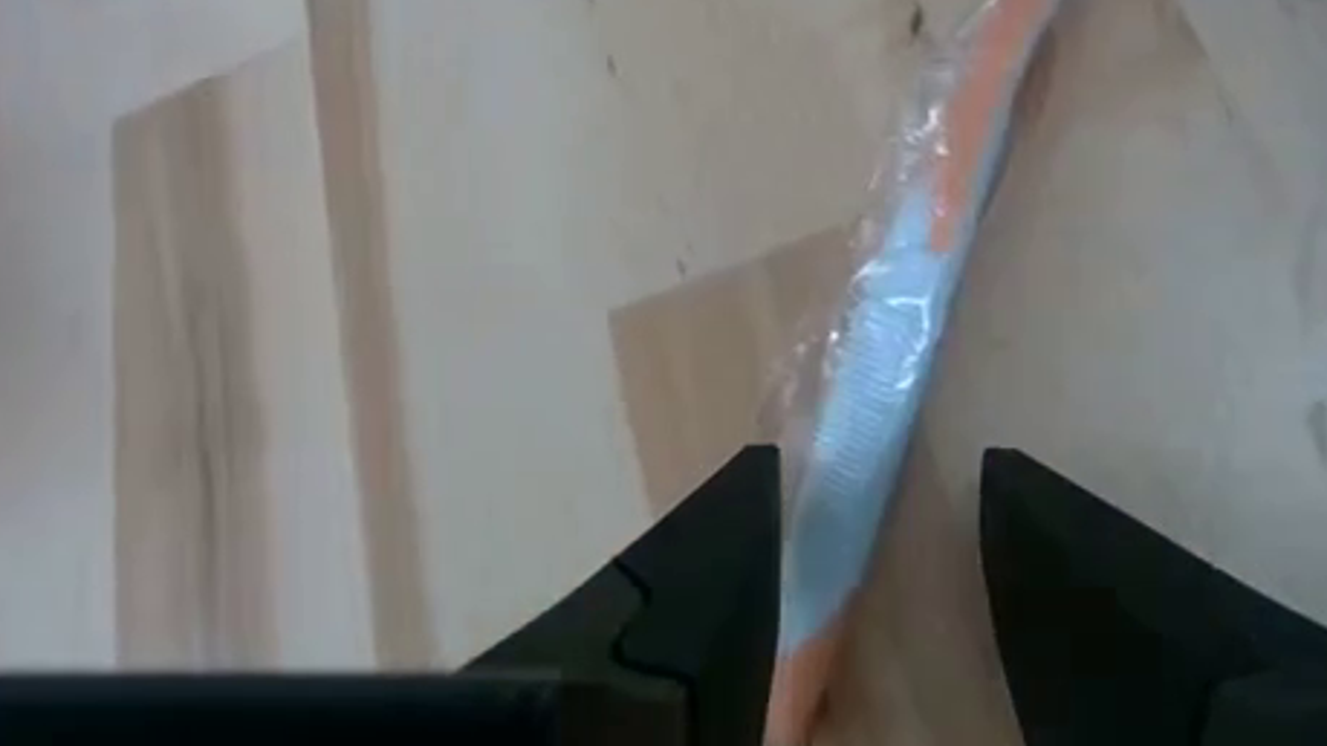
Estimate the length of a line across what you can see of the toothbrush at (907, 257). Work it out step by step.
Physical size ~ 1.1 cm
Edge pixels: (878, 247), (957, 275)
Apparent size = sqrt((957 - 878)**2 + (275 - 247)**2) = 84 px
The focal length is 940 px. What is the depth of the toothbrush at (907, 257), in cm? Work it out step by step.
Distance from the camera = focal length * physical size / apparent size = 940 * 1.1 / 84 = 12.3 cm
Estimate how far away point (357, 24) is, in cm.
16.6
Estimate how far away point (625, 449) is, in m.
0.128
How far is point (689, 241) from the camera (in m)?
0.135
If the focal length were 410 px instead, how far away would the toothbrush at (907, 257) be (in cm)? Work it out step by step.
Distance from the camera = focal length * physical size / apparent size = 410 * 1.1 / 84 = 5.4 cm
